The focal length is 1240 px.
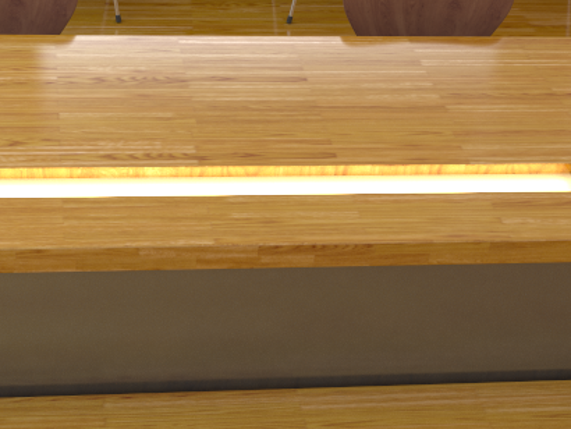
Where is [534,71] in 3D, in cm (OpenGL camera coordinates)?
(51, 29, -261)

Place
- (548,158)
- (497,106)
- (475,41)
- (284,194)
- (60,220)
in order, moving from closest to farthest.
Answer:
(60,220)
(284,194)
(548,158)
(497,106)
(475,41)

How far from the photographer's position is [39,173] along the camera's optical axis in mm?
2126

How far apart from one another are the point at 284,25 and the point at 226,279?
7.20 ft

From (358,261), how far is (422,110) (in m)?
0.49

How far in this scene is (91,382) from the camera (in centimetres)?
212

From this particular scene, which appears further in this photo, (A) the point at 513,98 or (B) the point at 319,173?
(A) the point at 513,98

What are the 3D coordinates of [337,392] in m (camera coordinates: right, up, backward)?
(0.09, -0.31, -2.19)

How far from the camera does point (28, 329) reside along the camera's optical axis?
6.65 ft

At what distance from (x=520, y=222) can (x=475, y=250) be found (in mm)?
106

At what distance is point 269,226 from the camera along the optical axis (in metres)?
2.04

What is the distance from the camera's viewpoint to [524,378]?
2284 millimetres

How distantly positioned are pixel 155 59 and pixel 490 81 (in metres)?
0.68

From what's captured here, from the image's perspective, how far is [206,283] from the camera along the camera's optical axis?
204 centimetres

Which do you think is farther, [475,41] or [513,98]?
[475,41]

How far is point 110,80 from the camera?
2.41m

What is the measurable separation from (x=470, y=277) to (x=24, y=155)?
799 mm

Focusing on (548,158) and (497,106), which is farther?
(497,106)

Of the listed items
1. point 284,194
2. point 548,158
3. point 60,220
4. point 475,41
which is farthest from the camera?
point 475,41

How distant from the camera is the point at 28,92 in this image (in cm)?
234

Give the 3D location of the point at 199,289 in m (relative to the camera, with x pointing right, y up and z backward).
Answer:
(-0.14, -0.12, -2.04)

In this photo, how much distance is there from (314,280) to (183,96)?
1.70 feet

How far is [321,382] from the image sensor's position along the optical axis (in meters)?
2.21
